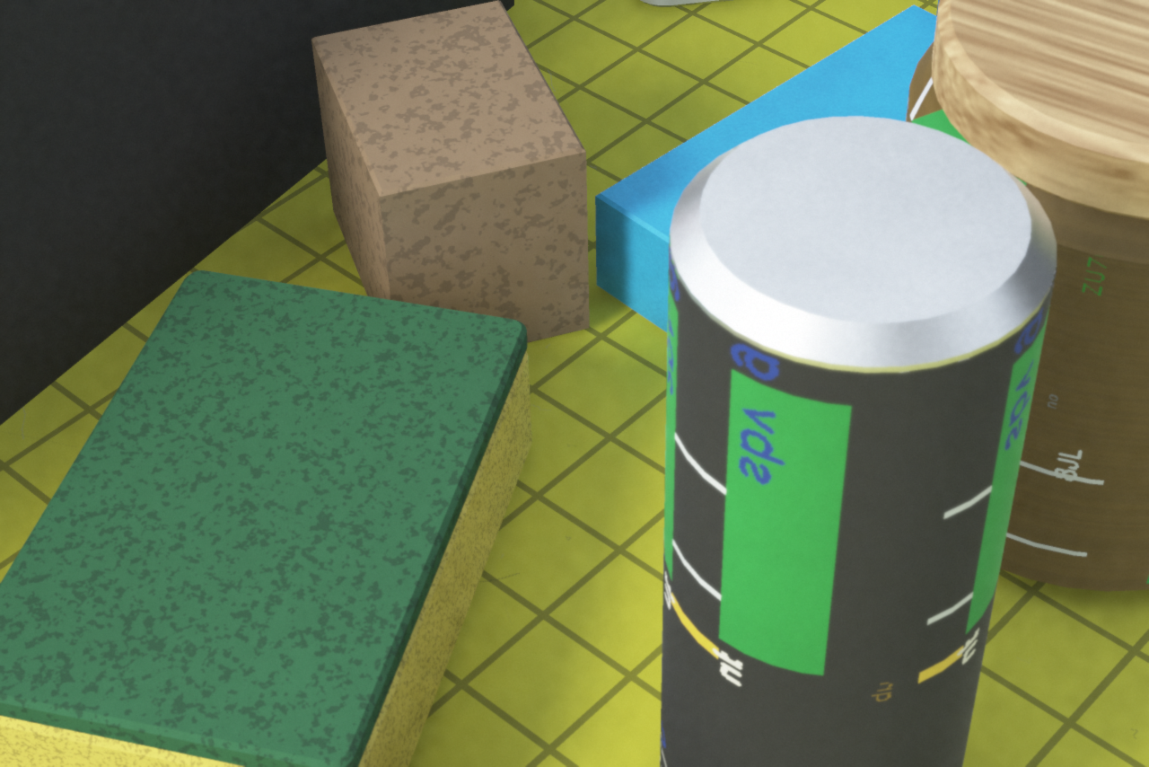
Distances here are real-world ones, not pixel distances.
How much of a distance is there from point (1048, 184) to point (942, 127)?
0.028m

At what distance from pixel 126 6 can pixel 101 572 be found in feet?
0.423

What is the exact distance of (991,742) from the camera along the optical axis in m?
0.377

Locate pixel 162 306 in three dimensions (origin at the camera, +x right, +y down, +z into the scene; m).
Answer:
(-0.096, -0.018, 0.471)

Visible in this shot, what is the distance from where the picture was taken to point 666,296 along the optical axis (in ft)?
1.485

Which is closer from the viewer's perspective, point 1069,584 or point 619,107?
point 1069,584

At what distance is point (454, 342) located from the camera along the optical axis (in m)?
0.408

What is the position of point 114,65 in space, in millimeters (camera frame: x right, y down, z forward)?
(-97, -67, 430)

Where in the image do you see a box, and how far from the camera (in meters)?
(456, 169), 0.422 meters

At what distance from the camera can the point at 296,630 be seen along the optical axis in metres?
0.355

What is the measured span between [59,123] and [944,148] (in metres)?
0.210

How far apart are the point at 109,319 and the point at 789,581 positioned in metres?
0.221

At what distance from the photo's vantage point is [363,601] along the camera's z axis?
0.359 m

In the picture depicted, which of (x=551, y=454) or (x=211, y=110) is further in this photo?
(x=211, y=110)

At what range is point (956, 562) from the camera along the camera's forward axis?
0.964 ft

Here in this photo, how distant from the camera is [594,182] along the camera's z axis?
0.501m

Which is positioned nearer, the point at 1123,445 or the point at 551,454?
the point at 1123,445

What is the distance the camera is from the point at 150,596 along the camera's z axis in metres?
0.361
